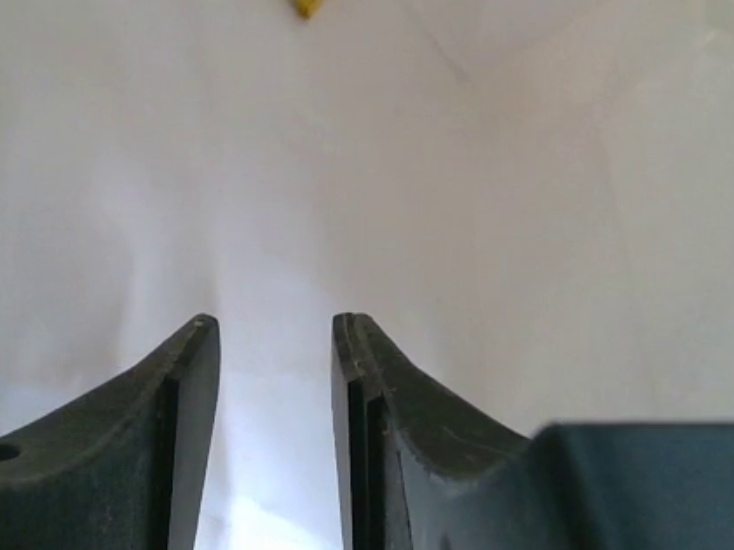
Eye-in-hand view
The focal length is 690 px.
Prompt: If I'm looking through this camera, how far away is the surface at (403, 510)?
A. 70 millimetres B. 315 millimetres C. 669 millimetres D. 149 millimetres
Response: A

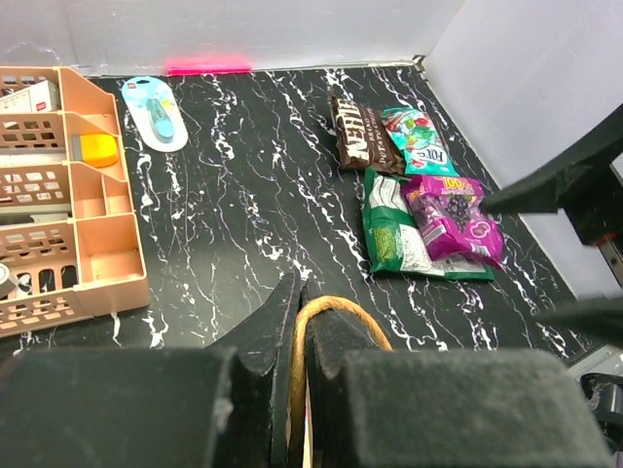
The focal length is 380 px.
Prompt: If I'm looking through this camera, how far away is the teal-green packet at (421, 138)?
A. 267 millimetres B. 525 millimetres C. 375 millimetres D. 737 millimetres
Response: D

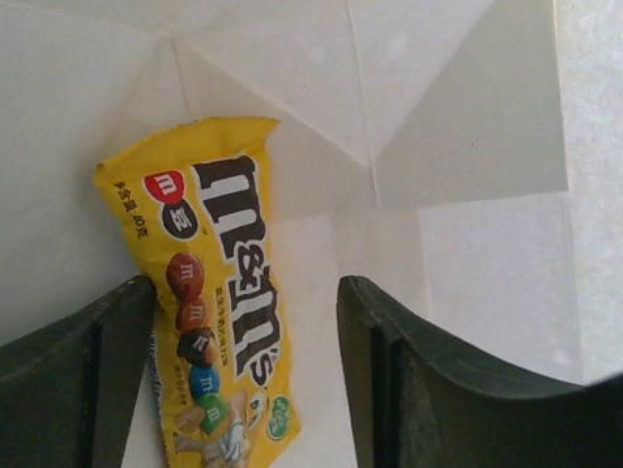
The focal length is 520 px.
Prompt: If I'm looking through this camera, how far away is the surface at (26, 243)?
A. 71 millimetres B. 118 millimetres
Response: B

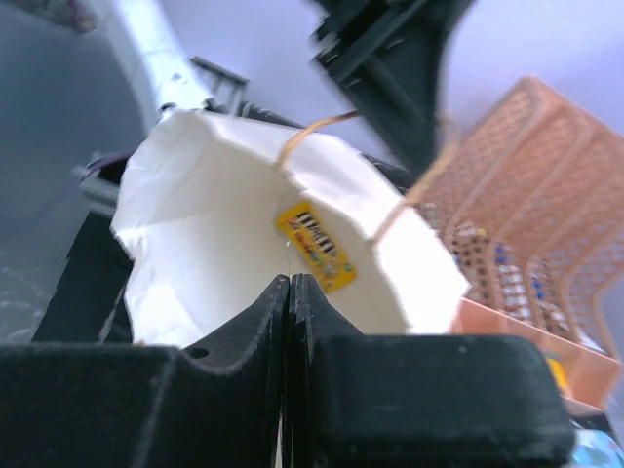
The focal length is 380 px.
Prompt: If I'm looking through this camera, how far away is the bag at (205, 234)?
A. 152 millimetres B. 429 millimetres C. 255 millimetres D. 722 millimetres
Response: B

